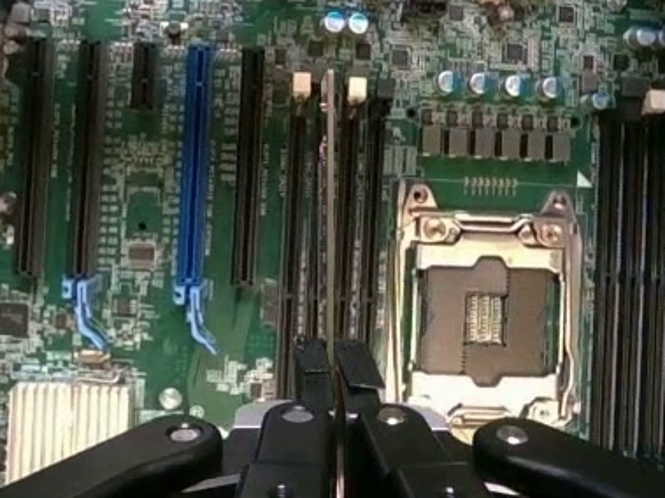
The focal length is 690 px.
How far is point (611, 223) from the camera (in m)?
0.273
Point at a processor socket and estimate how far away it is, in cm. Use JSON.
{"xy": [488, 320], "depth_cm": 27.1}
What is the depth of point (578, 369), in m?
0.275
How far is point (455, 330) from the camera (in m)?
0.270
